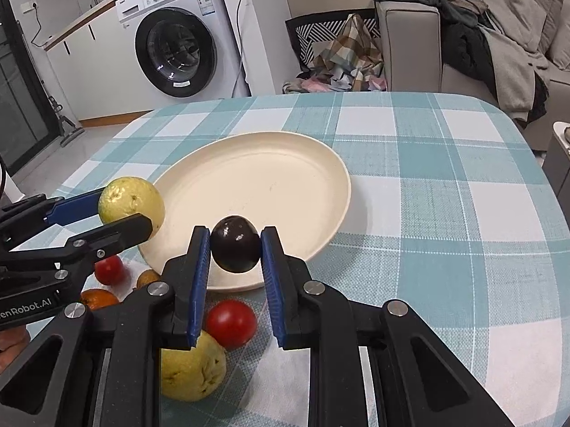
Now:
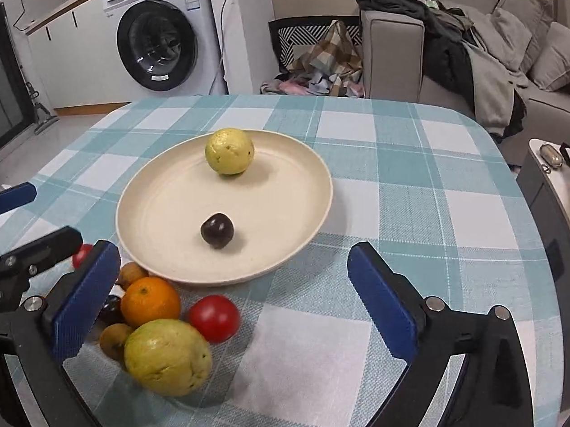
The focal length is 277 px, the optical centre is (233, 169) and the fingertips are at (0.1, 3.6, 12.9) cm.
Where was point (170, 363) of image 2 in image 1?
[182, 369]
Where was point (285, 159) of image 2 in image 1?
[302, 158]
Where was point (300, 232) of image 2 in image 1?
[318, 233]
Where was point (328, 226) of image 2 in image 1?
[348, 226]
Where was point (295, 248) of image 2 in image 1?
[314, 249]
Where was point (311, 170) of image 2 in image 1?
[328, 168]
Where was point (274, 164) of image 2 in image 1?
[292, 164]
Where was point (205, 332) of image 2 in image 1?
[220, 337]
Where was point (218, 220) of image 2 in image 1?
[234, 223]
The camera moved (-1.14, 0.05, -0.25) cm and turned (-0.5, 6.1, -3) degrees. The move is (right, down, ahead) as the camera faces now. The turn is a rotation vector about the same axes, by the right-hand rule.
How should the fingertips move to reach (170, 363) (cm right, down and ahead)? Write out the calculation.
Match in image 1: (182, 369)
Lens distortion: noticeable, but triangulation still works here
Corrected for the turn = (182, 369) rotated by (0.5, -6.1, 3) degrees = (141, 367)
Parallax in x = 141 - 170 = -29 px
Pixels from centre = 141 - 233 = -92 px
Depth = (focal length * move right - pixels from centre * move ahead) / parallax = (277 * (-1.14) - (-92) * (-0.25)) / (-29) = (-315.78 - 23) / (-29) = -338.78 / (-29) = 11.7 cm
Right of the camera ~ -3.3 cm
Down from the camera ~ 10.3 cm
Offset = (right, down, depth) - fingertips = (-3.3, 10.3, 11.7) - (0.1, 3.6, 12.9) = (-3.4, 6.7, -1.2) cm
Is that point where the fingertips would close? no
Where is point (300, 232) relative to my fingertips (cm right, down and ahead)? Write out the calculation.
Match in image 1: (318, 233)
Lens distortion: too large to triangulate
Estimated depth ~ 21.3 cm
Right of the camera ~ 5.3 cm
Down from the camera ~ 5.0 cm
Offset = (right, down, depth) - fingertips = (5.3, 5.0, 21.3) - (0.1, 3.6, 12.9) = (5.2, 1.4, 8.4) cm
Is that point where the fingertips would close? no
